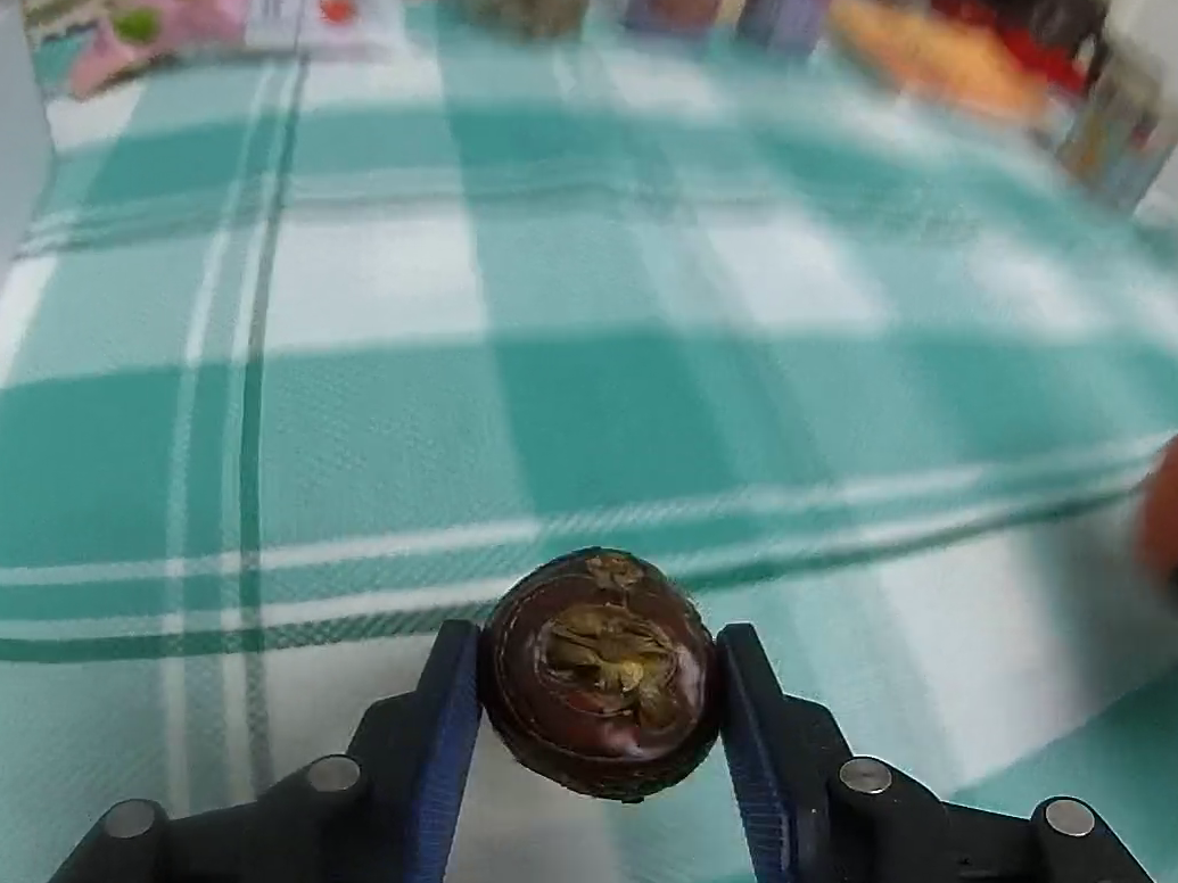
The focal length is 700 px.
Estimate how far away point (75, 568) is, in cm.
15.4
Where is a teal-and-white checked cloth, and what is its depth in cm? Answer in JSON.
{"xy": [603, 344], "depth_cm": 23.6}
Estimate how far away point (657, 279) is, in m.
0.261
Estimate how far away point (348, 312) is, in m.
0.225
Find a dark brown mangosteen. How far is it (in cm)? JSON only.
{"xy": [600, 688], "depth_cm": 10.1}
